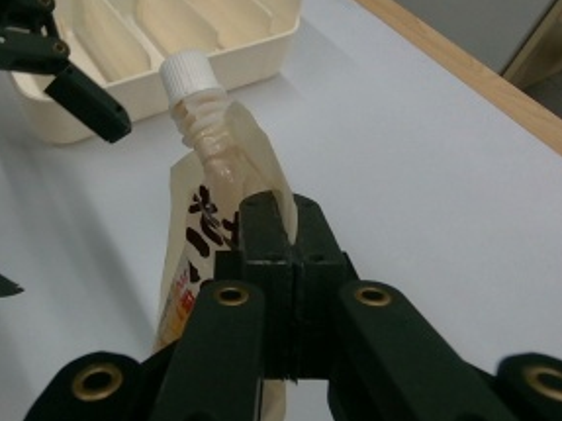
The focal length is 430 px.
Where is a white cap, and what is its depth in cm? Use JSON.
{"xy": [188, 71], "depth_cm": 13.8}
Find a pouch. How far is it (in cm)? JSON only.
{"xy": [216, 230], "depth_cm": 12.1}
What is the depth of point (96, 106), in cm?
20.3
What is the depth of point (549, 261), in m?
0.287
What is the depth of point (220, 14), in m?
0.372
